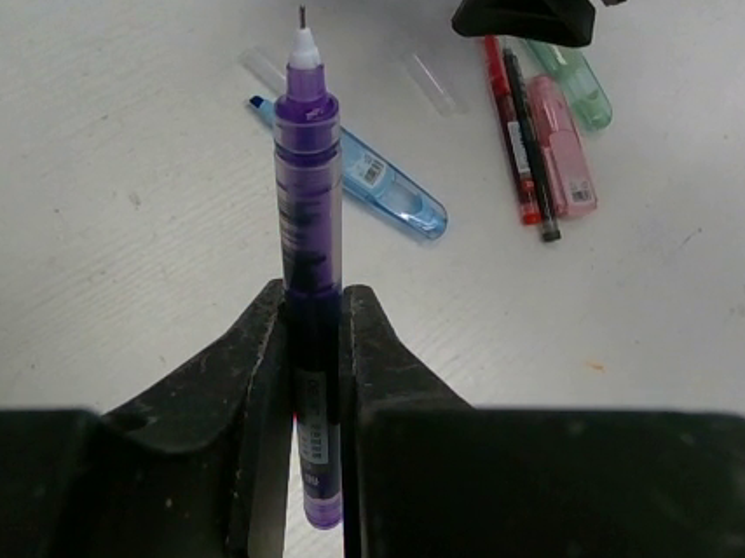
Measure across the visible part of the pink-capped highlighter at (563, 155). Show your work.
Physical size ≈ 8.4 cm
Edges: (540, 75), (580, 214)
Apparent size = √((580 − 540)² + (214 − 75)²) = 145 px
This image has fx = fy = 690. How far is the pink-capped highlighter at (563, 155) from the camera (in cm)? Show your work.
Depth = focal length × physical size / apparent size = 690 × 8.4 / 145 = 40.0 cm
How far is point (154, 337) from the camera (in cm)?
30.2
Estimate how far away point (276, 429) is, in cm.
10.8
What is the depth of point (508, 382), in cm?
35.6
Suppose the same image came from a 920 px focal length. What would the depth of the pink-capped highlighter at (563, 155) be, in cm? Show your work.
Depth = focal length × physical size / apparent size = 920 × 8.4 / 145 = 53.3 cm
